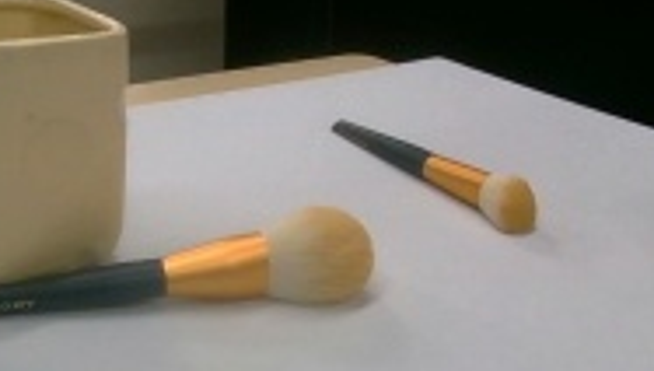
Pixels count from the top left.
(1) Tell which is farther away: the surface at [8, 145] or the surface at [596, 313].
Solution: The surface at [596, 313]
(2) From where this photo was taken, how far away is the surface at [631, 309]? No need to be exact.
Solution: 379 millimeters
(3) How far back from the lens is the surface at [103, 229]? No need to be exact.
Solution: 332 millimeters
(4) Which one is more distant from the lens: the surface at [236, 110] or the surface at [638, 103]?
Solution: The surface at [638, 103]
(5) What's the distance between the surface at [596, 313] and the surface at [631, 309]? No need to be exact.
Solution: 20 millimeters
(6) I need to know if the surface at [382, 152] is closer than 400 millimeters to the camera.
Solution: No
